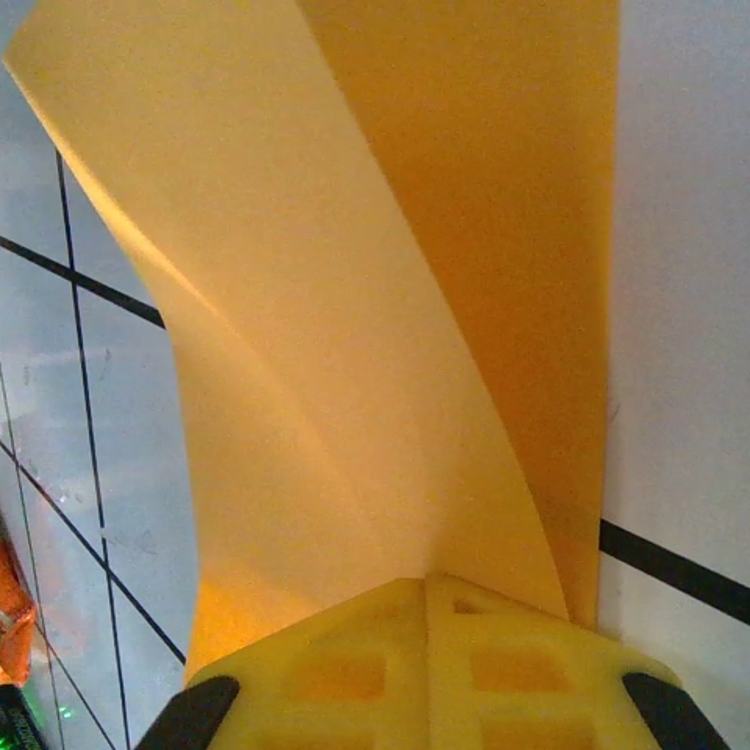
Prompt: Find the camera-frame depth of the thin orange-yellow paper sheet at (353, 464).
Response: That's 3.7 in.

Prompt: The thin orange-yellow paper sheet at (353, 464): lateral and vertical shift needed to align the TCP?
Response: 0.4 in left and 0.8 in up, then it's aligned.

